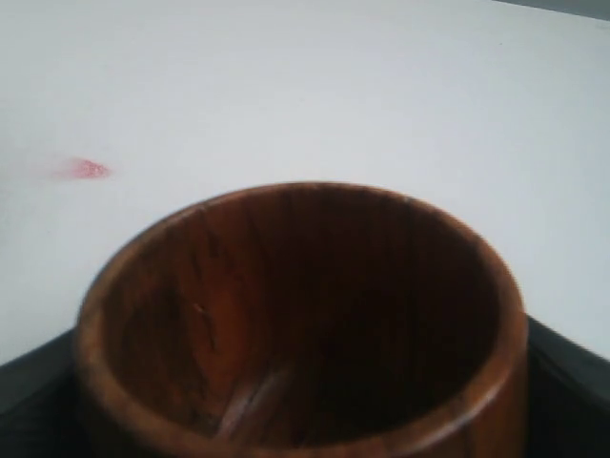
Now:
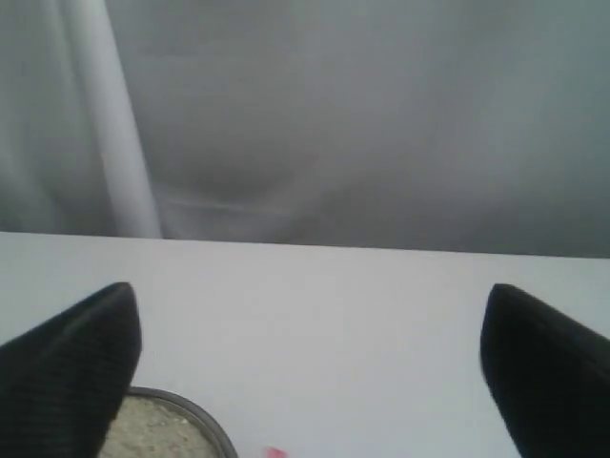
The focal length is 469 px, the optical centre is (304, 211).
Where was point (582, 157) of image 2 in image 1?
out of view
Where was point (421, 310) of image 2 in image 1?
[356, 35]
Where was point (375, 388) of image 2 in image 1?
[279, 110]
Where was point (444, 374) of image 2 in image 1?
[380, 105]
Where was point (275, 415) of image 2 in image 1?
[114, 124]
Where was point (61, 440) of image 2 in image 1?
on the gripper
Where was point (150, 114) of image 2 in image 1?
out of view
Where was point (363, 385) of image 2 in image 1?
[262, 106]
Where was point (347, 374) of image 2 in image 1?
[239, 90]
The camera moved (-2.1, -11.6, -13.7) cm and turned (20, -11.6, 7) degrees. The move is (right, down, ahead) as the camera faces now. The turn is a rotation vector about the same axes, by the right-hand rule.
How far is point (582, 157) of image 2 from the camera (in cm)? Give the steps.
Same point in image 1: out of view, so can't triangulate
Estimated depth ≈ 60.3 cm
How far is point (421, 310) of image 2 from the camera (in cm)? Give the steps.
Same point in image 1: (356, 35)
Lens distortion: small
With the camera's turn undone = (356, 35) rotated by (-20, 11.6, -7) degrees = (438, 193)
Shift in y = 193 − 310 = -117 px
Pixels from centre = 193 − 211 = -18 px
Depth = (focal length × move down − pixels from centre × move ahead) ÷ shift = (469 × (-11.6) − (-18) × (-13.7)) ÷ (-117) = (-5440.4 − 246.6) ÷ (-117) = -5687 ÷ (-117) = 48.6 cm
